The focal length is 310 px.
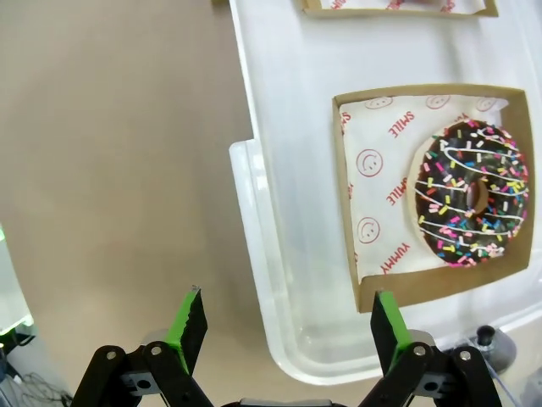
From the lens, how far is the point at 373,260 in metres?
0.200

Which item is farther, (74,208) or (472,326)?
(74,208)

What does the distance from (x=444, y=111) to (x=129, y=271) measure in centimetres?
25.8

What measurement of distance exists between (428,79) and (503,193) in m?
0.090

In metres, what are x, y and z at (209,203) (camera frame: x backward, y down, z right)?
(-0.208, -0.005, -0.043)

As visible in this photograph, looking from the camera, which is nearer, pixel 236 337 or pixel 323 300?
pixel 323 300

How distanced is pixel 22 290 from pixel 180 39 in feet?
0.941

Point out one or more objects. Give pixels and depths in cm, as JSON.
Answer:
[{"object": "chocolate sprinkle donut", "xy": [471, 193], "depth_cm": 16.7}]

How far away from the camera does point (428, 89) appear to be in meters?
0.156

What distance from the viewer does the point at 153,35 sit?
0.186 meters

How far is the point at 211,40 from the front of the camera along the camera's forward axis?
18.6 cm

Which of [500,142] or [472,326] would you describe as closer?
[500,142]

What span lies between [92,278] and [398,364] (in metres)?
0.240

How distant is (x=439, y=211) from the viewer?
0.159m

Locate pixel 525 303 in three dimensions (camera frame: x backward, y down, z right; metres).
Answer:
(-0.195, 0.081, 0.224)

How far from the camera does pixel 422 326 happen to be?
20.2 cm

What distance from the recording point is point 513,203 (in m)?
0.155

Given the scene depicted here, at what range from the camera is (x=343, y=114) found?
181mm
